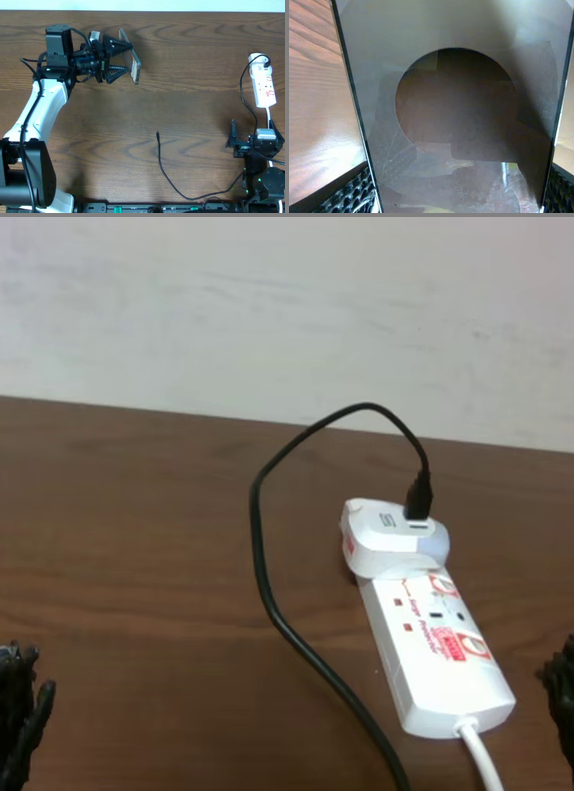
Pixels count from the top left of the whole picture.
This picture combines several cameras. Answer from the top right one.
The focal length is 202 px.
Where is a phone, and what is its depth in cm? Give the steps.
Pixel: (457, 115)
Endpoints: (354, 101), (562, 101)
Span in pixels = 562 - 354 = 208 px
True span ≈ 7.8 cm
Distance from the camera = focal length * true span / span in pixels = 202 * 7.8 / 208 = 7.6 cm
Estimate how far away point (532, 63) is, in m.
0.070
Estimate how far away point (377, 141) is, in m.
0.083
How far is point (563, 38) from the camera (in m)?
0.066
